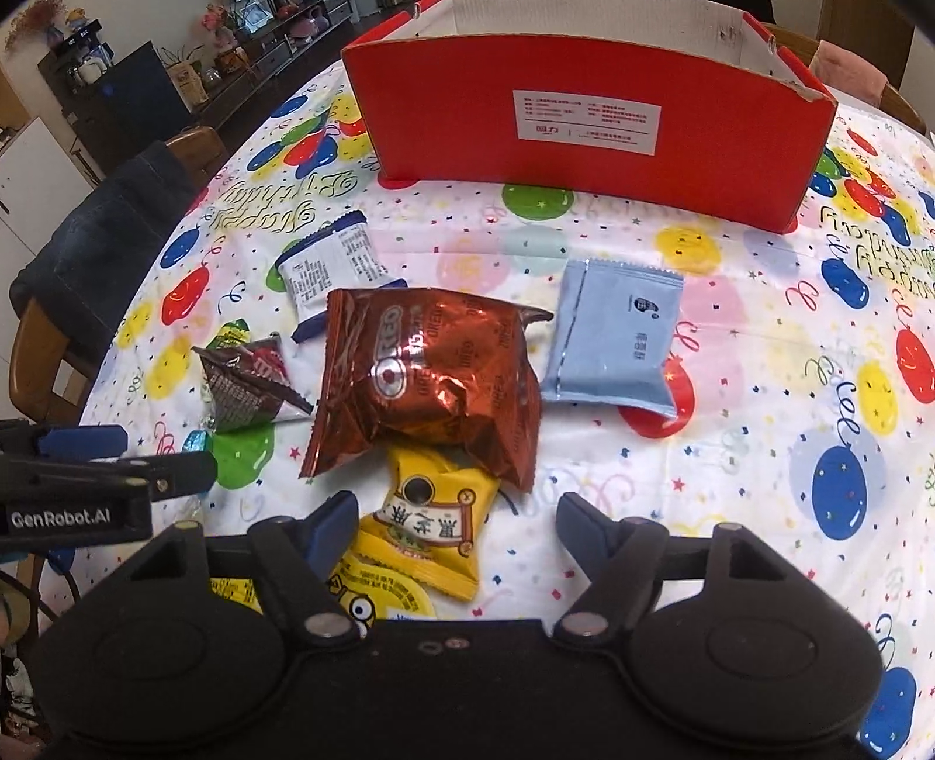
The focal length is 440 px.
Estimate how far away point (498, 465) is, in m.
0.155
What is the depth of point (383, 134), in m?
0.244
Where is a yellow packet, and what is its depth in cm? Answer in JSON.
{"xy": [430, 518], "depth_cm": 15.3}
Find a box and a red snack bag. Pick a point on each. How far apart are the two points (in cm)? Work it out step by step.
Box: at (679, 104), depth ≈ 16.4 cm
Red snack bag: at (430, 365), depth ≈ 14.9 cm
Gap across the image ≈ 18.6 cm
Depth gap = 16.4 − 14.9 = 1.5 cm
Distance = √(gap across the image² + depth gap²) = √(18.6² + 1.5²) = 18.7 cm
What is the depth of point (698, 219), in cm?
22.3
